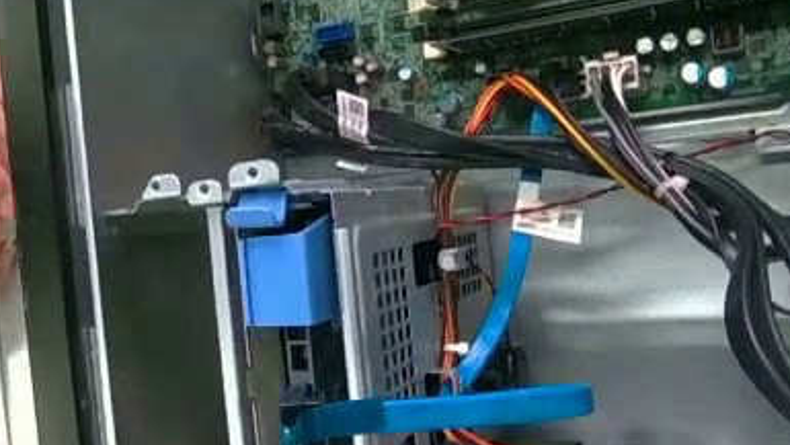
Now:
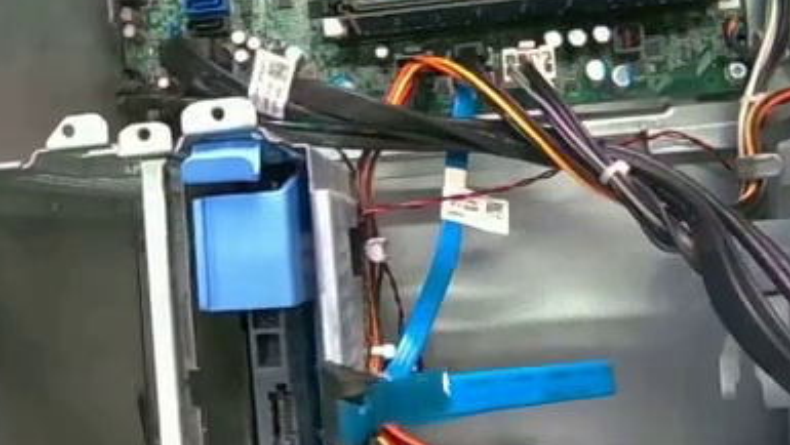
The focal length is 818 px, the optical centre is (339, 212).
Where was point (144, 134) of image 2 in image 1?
[204, 189]
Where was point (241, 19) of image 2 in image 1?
[363, 43]
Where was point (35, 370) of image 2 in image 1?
[178, 353]
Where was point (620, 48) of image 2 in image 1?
[718, 49]
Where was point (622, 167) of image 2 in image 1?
[678, 181]
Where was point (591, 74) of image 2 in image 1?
[687, 77]
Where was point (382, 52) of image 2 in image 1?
[481, 68]
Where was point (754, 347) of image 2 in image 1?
[755, 374]
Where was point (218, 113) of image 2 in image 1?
[253, 172]
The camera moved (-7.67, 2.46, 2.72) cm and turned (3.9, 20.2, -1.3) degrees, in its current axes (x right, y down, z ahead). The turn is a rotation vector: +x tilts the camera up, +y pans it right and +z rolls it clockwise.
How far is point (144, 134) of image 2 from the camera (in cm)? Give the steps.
Same point in image 1: (204, 189)
Lens distortion: small
With the camera's turn undone = (204, 189) rotated by (-3.9, -20.2, 1.3) degrees = (-125, 239)
Shift in x = -125 - 144 = -269 px
Pixels from centre = -125 - 339 = -464 px
Depth = (focal length × move right - pixels from centre × move ahead) / shift = (818 × (-7.67) - (-464) × 2.72) / (-269) = (-6274.06 - (-1262.08)) / (-269) = -5011.98 / (-269) = 18.6 cm
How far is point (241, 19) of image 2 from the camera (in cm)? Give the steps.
Same point in image 1: (363, 43)
Lens distortion: small
With the camera's turn undone = (363, 43) rotated by (-3.9, -20.2, 1.3) degrees = (70, 91)
Shift in x = 70 - 241 = -171 px
Pixels from centre = 70 - 339 = -269 px
Depth = (focal length × move right - pixels from centre × move ahead) / shift = (818 × (-7.67) - (-269) × 2.72) / (-171) = (-6274.06 - (-731.68)) / (-171) = -5542.38 / (-171) = 32.4 cm
